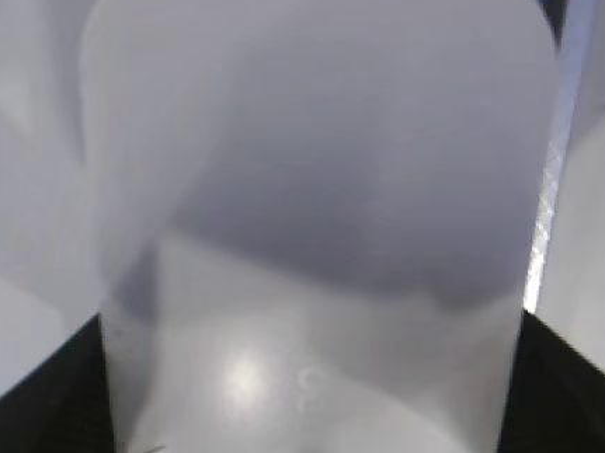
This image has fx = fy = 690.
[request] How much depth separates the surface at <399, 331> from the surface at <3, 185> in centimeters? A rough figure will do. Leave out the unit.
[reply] 4
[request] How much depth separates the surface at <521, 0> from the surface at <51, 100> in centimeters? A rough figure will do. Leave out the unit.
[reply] 4
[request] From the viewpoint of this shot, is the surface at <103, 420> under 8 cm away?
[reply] No.
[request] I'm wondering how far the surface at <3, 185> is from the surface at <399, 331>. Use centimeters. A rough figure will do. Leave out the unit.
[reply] 8
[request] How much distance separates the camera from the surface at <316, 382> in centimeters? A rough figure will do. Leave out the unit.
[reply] 10
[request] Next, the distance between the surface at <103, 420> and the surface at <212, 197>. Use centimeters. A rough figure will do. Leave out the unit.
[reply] 4
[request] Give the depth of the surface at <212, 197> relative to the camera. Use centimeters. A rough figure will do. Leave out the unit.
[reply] 9
